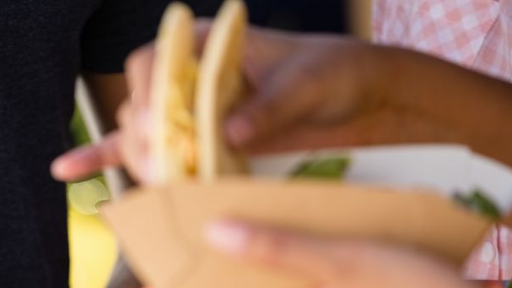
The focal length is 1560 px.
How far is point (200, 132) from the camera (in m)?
0.738
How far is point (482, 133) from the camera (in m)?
0.815
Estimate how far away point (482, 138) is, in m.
0.817
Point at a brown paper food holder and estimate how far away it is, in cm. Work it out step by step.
Pixel: (293, 207)
Edge pixels: (104, 215), (460, 264)
Size in pixels = sqrt((460 - 104)^2 + (264 - 215)^2) = 359 px
Physical size ≈ 16.9 cm
Distance = focal length * physical size / size in pixels = 1560 * 16.9 / 359 = 73.4 cm
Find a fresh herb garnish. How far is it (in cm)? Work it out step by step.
Pixel: (323, 168)
Edge pixels: (291, 172), (349, 165)
Size in pixels = sqrt((349 - 291)^2 + (172 - 165)^2) = 58 px
Physical size ≈ 2.9 cm
Distance = focal length * physical size / size in pixels = 1560 * 2.9 / 58 = 78.0 cm
